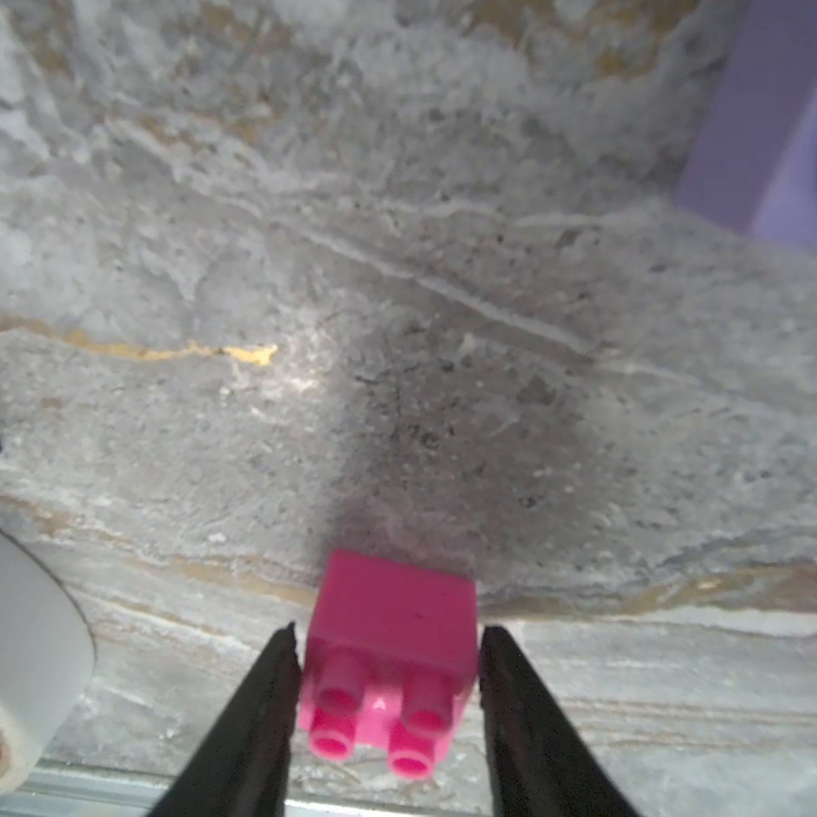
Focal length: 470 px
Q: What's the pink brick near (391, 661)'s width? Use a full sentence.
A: The span of the pink brick near (391, 661) from edge to edge is 3.1 cm.
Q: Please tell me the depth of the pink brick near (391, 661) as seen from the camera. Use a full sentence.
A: Measured from the camera, the pink brick near (391, 661) is 8.5 cm away.
